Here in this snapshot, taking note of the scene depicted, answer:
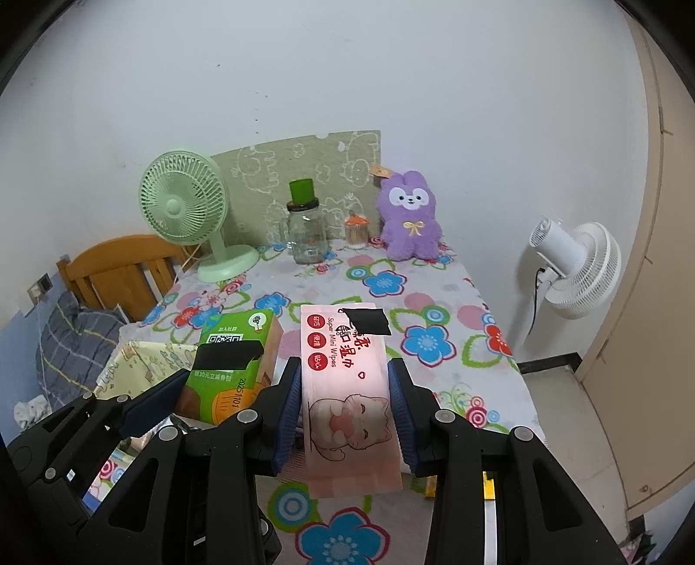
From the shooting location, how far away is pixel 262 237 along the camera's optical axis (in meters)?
0.727

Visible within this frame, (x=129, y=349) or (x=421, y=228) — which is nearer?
(x=129, y=349)

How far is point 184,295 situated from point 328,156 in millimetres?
485

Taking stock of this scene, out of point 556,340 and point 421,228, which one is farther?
point 556,340

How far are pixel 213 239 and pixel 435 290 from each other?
525 mm

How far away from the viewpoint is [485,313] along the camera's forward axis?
1.355ft

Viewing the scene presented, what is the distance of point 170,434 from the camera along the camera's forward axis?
0.204 feet

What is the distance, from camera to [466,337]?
14.68 inches

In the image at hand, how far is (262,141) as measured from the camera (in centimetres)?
57.1

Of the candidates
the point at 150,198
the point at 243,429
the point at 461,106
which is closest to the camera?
the point at 243,429

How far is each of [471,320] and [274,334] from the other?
0.353 meters

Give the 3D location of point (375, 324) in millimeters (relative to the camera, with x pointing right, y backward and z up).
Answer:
(15, -131, -13)

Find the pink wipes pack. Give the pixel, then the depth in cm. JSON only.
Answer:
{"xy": [348, 391], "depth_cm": 10.9}

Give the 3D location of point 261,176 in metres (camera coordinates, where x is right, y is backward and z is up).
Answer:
(-0.219, -0.625, 0.318)

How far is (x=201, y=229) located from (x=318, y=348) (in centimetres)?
50.2

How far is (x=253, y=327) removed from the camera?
0.143 m

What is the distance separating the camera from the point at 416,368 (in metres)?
0.339

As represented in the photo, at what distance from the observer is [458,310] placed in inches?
16.78
